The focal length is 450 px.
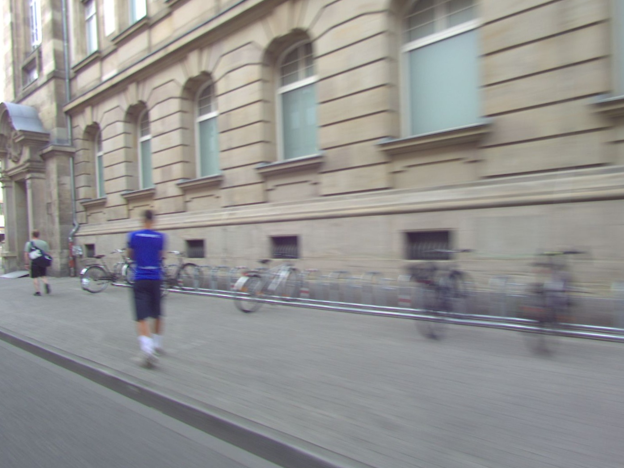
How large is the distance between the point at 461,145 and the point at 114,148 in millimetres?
12179

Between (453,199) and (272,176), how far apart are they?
442 centimetres

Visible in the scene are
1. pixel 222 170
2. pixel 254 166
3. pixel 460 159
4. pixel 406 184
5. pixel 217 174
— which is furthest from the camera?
pixel 217 174

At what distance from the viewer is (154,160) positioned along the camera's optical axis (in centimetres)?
1345

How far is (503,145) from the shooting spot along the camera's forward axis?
22.3ft

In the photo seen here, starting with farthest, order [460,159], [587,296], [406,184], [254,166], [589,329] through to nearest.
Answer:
[254,166]
[406,184]
[460,159]
[589,329]
[587,296]

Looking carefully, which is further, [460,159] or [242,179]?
[242,179]

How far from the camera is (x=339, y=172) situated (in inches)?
348

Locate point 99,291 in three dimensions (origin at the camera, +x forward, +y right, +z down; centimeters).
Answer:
(1197, -572, 151)

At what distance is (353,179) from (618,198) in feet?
14.2

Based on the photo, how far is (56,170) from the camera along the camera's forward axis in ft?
56.2

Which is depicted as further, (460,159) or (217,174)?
(217,174)

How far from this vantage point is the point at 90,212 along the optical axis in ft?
54.9

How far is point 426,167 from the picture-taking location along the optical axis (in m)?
7.68

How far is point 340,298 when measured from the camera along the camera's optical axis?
8.50 m

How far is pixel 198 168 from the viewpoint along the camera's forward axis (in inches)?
505

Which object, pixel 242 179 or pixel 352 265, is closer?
pixel 352 265

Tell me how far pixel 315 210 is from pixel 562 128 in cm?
455

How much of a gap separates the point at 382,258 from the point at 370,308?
34.3 inches

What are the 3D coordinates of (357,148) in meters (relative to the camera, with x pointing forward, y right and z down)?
(8.56, 0.87, -1.59)

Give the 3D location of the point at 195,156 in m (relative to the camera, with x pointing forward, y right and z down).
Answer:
(12.80, -3.33, -2.15)

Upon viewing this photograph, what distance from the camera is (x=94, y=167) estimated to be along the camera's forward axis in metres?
17.2

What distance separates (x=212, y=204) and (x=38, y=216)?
33.6 feet
